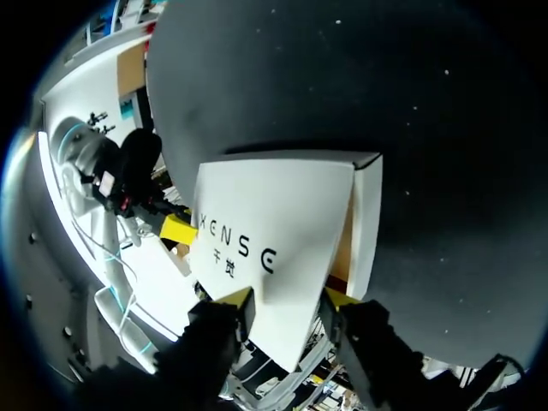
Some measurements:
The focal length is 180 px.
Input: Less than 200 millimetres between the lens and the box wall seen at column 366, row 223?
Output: Yes
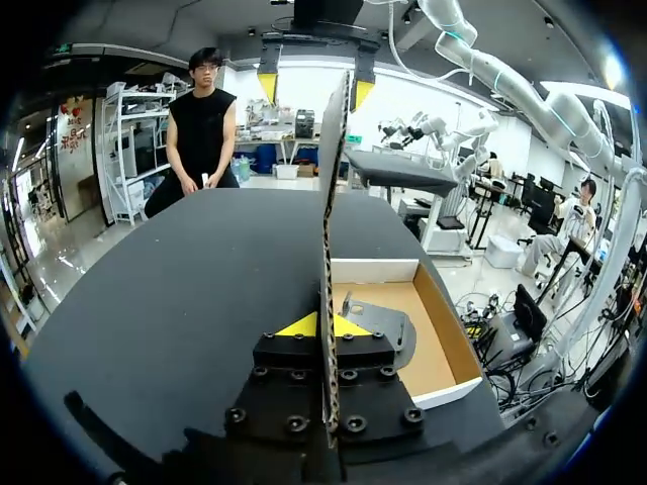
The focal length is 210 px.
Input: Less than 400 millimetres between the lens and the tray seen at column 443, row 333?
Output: Yes
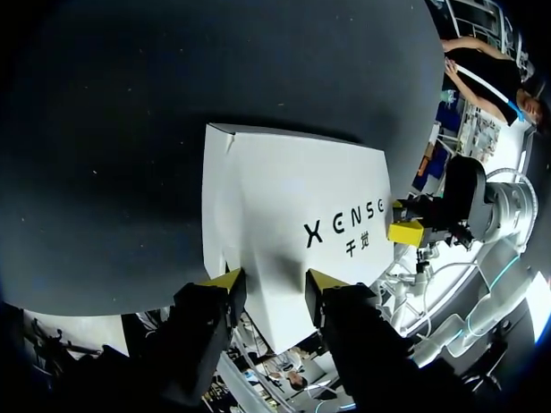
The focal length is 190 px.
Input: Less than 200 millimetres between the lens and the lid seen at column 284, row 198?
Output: Yes
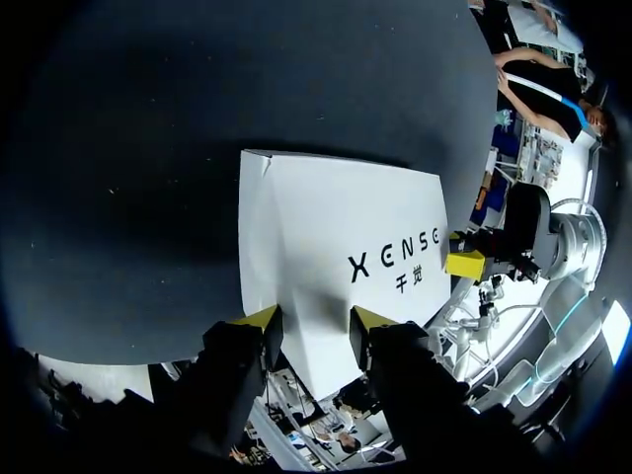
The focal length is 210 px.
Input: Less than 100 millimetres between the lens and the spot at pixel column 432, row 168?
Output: No
